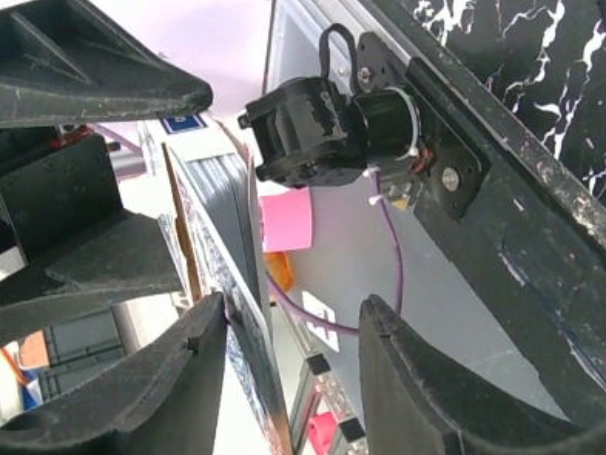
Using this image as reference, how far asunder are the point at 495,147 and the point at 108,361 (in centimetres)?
227.6

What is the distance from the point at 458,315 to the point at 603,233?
189 mm

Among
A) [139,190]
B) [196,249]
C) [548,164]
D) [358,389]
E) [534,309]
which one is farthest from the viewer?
[358,389]

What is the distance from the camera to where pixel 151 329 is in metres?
2.563

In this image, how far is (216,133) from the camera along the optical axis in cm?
17.4

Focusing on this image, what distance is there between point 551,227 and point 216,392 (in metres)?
0.364

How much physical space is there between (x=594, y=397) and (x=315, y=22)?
471mm

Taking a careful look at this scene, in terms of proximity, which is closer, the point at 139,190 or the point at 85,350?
the point at 139,190

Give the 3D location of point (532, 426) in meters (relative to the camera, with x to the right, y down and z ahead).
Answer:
(0.027, 0.023, 0.071)

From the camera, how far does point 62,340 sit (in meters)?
2.475

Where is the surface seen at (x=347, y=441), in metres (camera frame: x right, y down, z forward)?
(0.062, 0.298, 0.841)

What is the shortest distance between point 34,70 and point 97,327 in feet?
8.209

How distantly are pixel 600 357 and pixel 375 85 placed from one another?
1.024 feet

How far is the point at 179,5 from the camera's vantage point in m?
0.720

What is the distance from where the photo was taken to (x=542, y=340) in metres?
0.462

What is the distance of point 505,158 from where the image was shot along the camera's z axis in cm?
46.0

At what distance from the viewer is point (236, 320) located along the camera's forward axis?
0.152m

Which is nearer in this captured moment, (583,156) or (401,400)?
(401,400)

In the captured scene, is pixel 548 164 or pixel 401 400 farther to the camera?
pixel 548 164

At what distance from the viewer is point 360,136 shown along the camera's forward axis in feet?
1.639

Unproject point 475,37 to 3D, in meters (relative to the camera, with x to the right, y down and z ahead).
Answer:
(0.129, -0.141, 0.450)

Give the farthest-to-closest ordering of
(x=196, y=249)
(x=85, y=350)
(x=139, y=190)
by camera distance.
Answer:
(x=85, y=350) → (x=139, y=190) → (x=196, y=249)

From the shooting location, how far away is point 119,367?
3.76 inches
